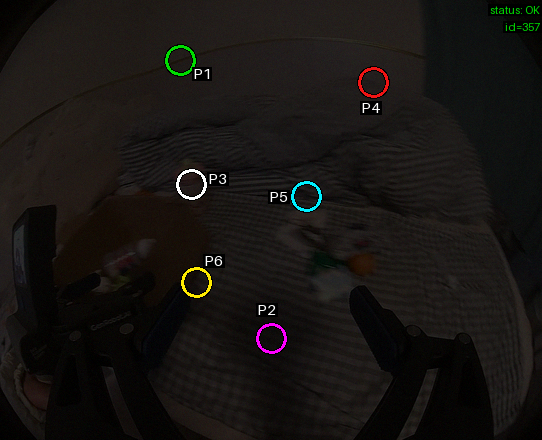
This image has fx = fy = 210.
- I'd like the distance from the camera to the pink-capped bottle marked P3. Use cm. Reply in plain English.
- About 52.2 cm from the camera.
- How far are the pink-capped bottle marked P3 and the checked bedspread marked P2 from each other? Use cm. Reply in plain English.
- I get 42.3 cm.
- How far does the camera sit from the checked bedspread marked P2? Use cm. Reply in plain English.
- Somewhere near 30.8 cm.
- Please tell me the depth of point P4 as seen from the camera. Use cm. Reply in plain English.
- Its depth is about 42.4 cm.
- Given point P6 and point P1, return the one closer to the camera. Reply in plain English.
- Closer: point P6
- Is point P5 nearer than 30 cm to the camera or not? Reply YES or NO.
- NO
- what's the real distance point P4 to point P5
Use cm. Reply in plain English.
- 40.1 cm
